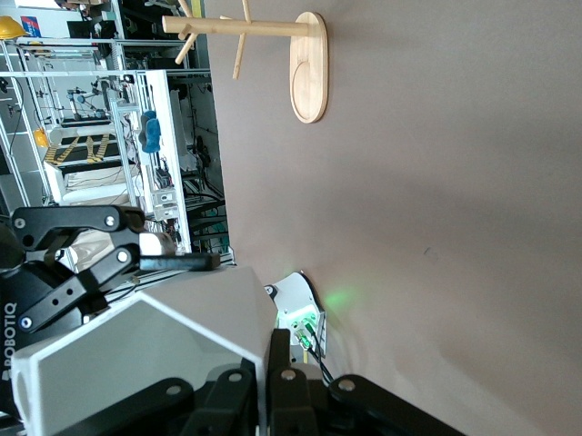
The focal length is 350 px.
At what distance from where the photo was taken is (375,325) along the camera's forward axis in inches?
28.67

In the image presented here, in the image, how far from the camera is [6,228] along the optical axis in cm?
22.1

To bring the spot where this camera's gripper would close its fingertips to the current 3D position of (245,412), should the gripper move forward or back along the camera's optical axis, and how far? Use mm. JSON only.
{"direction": "back", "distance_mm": 60}

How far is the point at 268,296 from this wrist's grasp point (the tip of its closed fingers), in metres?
0.031

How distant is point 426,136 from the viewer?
0.516 metres

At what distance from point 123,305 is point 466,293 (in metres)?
0.488

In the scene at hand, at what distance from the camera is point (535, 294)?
41.9 centimetres

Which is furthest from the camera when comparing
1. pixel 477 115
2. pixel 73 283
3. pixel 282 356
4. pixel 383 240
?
pixel 383 240

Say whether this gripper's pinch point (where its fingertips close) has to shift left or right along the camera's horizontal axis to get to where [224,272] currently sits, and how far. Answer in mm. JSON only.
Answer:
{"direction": "left", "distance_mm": 25}

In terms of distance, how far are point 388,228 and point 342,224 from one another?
0.147m

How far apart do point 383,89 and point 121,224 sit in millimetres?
488

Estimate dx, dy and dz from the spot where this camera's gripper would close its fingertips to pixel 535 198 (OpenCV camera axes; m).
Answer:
(0.287, -0.084, 0.234)

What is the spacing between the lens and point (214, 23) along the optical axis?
545mm

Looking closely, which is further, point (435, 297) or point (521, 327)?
point (435, 297)

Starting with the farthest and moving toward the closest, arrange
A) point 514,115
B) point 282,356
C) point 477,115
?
1. point 477,115
2. point 514,115
3. point 282,356

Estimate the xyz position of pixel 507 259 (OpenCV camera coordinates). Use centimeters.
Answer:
(27.1, 5.1, 44.2)

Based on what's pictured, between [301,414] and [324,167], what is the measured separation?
71.0cm

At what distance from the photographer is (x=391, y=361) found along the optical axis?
70.3 centimetres

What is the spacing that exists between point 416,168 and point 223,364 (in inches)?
17.77

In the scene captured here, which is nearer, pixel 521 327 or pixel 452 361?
pixel 521 327

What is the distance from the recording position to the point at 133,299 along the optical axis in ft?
0.501

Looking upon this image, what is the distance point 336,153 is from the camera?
72.4 cm

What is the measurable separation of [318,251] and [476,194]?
472 millimetres

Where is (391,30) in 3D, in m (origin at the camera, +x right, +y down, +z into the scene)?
(0.150, -0.289, 0.533)

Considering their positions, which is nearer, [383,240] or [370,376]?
[383,240]

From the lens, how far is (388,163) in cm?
59.7

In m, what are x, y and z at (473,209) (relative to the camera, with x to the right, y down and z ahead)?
(0.242, -0.014, 0.471)
